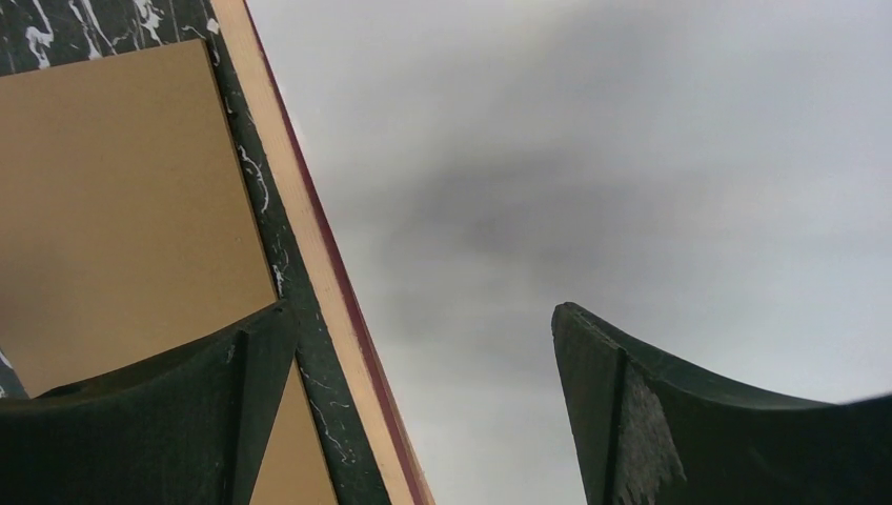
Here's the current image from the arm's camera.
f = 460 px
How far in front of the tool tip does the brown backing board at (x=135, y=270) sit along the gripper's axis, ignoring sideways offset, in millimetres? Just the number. 99
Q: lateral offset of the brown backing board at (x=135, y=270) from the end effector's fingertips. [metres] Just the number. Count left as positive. 0.190
